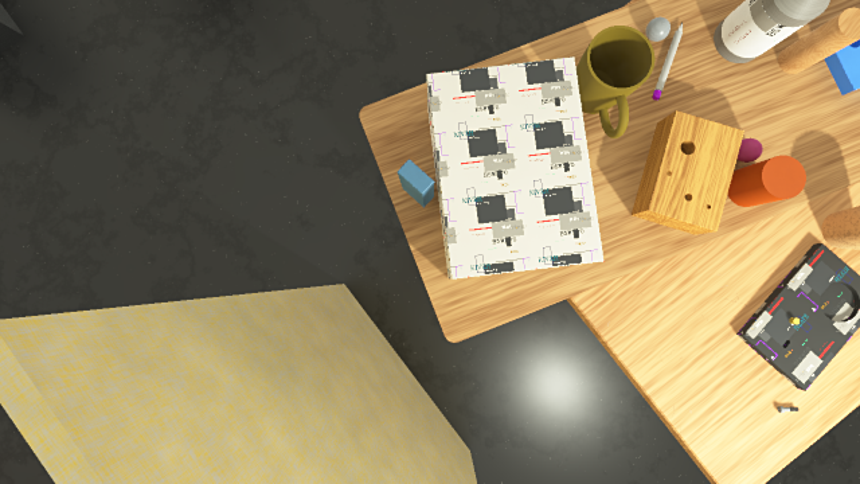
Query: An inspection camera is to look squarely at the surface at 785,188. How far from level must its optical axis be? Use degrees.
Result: 90
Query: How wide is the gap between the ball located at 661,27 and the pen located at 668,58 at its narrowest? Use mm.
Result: 12
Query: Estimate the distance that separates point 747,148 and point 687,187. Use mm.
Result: 97
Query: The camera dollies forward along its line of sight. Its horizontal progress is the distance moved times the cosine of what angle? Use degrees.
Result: 86
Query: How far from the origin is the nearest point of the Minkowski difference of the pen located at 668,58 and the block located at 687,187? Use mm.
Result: 27
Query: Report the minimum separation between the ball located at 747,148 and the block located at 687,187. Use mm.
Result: 12
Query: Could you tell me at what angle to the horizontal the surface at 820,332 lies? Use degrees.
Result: 0
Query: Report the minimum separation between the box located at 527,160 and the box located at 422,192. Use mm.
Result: 5
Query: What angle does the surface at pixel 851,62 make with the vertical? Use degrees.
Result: 90
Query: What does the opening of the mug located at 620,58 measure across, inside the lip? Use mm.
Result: 64
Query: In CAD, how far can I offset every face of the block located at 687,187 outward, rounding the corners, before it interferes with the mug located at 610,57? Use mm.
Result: 51
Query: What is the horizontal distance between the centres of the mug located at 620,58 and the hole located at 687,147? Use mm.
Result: 122
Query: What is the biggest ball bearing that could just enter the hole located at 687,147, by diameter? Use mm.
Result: 16
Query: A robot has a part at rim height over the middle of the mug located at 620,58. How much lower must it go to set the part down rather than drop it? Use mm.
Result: 83
